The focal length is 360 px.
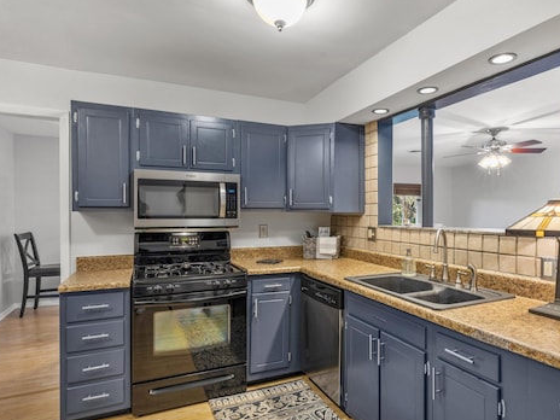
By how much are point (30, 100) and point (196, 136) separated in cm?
120

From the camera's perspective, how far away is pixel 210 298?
8.59 feet

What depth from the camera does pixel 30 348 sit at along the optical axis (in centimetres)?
386

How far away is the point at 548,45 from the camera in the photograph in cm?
161

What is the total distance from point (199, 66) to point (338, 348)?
2.30 metres

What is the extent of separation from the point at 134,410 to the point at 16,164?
4393 millimetres

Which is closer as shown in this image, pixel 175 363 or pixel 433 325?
pixel 433 325

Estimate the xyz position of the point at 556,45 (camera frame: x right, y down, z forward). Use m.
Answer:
(1.33, -0.79, 1.61)

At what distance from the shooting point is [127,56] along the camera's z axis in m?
2.74

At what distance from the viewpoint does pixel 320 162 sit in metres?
3.22

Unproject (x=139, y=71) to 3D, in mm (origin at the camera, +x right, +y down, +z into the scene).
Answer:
(-1094, -1094, 3041)

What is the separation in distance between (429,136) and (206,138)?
178 centimetres

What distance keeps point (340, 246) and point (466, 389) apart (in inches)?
85.1

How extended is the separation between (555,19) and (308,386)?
268cm

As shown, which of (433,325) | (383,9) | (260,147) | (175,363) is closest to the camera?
(433,325)

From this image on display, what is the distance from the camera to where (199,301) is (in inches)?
102

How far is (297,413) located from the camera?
238 centimetres

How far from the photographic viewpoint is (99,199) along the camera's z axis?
2851 millimetres

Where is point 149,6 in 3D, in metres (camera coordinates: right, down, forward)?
(-0.69, -1.10, 2.07)

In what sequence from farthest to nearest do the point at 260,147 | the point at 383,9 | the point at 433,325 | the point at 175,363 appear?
the point at 260,147 > the point at 175,363 > the point at 383,9 > the point at 433,325

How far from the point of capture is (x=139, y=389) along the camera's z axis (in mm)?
2499

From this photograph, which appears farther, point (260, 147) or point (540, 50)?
point (260, 147)

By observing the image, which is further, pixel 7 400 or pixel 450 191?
pixel 450 191
